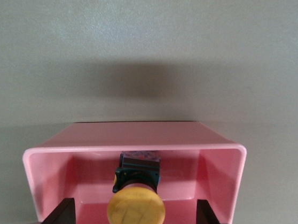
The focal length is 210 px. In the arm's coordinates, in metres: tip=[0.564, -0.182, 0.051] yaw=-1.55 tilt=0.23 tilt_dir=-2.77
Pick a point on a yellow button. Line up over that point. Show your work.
Yellow button: at (137, 210)
Where the gripper would land: (137, 204)
Offset right in the image ≈ -0.001 m
Offset up in the image ≈ 0.017 m, after correcting for the viewing angle (in raw pixels, the point is below the landing spot)
Image right, in the arm's axes = (cos(yaw), sin(yaw)) = (cos(-1.55), sin(-1.55)) = (0.021, -1.000)
Image up, in the arm's axes = (-sin(yaw), cos(yaw)) = (1.000, 0.021)
Move = offset right × image right + offset up × image up = -0.001 × (0.021, -1.000) + 0.017 × (1.000, 0.021) = (0.017, 0.001) m
New position = tip + move = (0.564, -0.182) + (0.017, 0.001) = (0.581, -0.181) m
Distance to move = √(0.017² + 0.001²) = 0.017 m
Lined up to begin with (within 0.02 m)? 0.017 < 0.02, so yes
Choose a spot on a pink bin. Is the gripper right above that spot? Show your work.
Pink bin: at (224, 165)
Where the gripper would land: (137, 204)
Offset right in the image ≈ 0.071 m
Offset up in the image ≈ 0.029 m
Image right, in the arm's axes = (cos(yaw), sin(yaw)) = (cos(-1.55), sin(-1.55)) = (0.021, -1.000)
Image up, in the arm's axes = (-sin(yaw), cos(yaw)) = (1.000, 0.021)
Move = offset right × image right + offset up × image up = 0.071 × (0.021, -1.000) + 0.029 × (1.000, 0.021) = (0.030, -0.070) m
New position = tip + move = (0.564, -0.182) + (0.030, -0.070) = (0.594, -0.252) m
Distance to move = √(0.030² + (-0.070)²) = 0.076 m
Lined up (within 0.02 m)? 0.076 ≥ 0.02, so no
